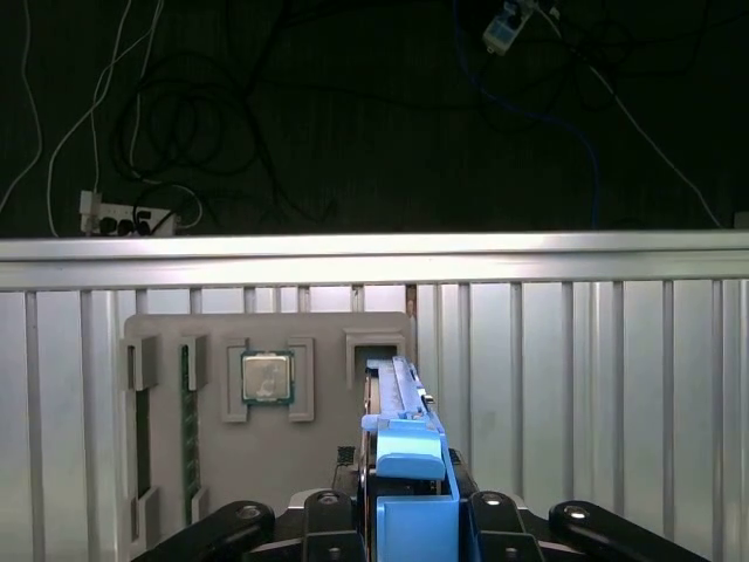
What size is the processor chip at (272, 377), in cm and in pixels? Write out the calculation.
True span ≈ 3.5 cm
Edge pixels: (242, 377), (293, 377)
Span in pixels = 293 − 242 = 51 px
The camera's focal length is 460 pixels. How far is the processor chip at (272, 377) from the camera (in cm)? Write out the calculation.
Depth = focal length × true span / span in pixels = 460 × 3.5 / 51 = 31.6 cm
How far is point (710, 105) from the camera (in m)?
1.208
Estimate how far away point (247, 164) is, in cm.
116.2
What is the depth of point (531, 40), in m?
1.177
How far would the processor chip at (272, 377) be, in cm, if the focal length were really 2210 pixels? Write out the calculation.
Depth = focal length × true span / span in pixels = 2210 × 3.5 / 51 = 151.7 cm
